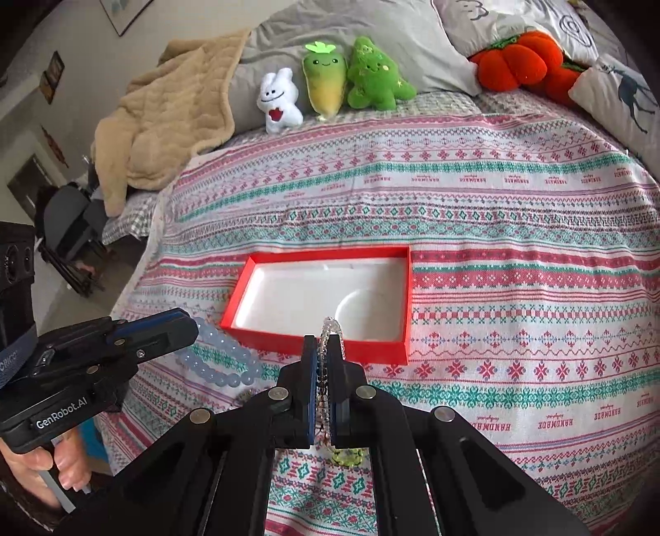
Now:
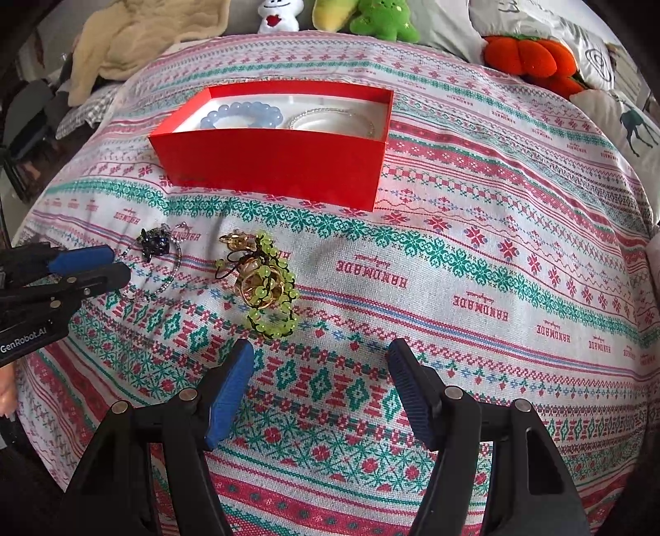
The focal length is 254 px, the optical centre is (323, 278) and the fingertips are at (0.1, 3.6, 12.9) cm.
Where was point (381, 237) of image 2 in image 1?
[412, 396]
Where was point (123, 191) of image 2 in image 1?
[209, 356]
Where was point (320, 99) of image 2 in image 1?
[349, 264]
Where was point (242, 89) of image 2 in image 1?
[281, 256]
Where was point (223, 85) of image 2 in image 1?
[263, 253]
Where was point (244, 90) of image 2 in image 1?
[282, 257]
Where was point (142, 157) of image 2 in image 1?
[213, 321]
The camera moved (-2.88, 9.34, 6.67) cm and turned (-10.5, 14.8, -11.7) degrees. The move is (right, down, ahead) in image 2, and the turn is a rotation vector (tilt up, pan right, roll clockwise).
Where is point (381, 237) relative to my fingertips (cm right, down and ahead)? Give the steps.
Same point in image 1: (412, 396)
Lens distortion: too large to triangulate
Depth by eye ~ 14.5 cm
Right of the camera = (x - centre x) * depth / focal length = (381 - 323) * 14.5 / 254 = 3.3 cm
Down from the camera = (y - centre y) * depth / focal length = (237 - 278) * 14.5 / 254 = -2.3 cm
From the fingertips = (right, down, depth) - fingertips = (3.3, -2.3, 14.5) - (0.1, 3.6, 12.9) = (3.2, -5.9, 1.6) cm
Between the fingers? no
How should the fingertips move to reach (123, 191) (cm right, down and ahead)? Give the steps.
Same point in image 1: (209, 356)
Lens distortion: too large to triangulate
Depth by eye ~ 17.8 cm
Right of the camera ~ -19.3 cm
Down from the camera ~ -8.4 cm
From the fingertips = (right, down, depth) - fingertips = (-19.3, -8.4, 17.8) - (0.1, 3.6, 12.9) = (-19.4, -12.0, 4.9) cm
Between the fingers? no
